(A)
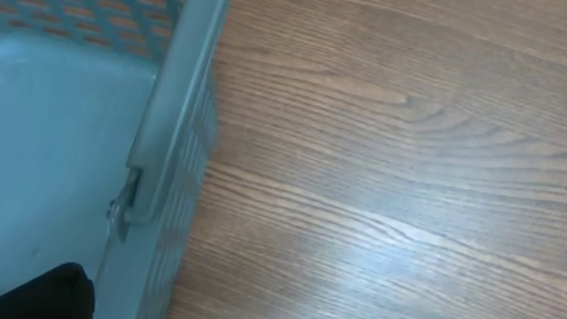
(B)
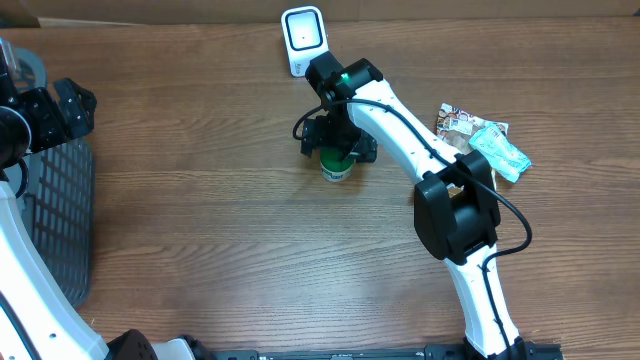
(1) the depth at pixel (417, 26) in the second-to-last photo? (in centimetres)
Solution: ~47.9 centimeters
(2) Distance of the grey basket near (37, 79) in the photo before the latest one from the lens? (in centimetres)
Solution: ~44.5 centimeters
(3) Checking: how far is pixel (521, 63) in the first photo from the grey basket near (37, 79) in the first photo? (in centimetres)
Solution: ~47.1 centimeters
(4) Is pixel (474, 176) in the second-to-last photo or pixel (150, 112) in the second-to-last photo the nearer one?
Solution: pixel (150, 112) in the second-to-last photo
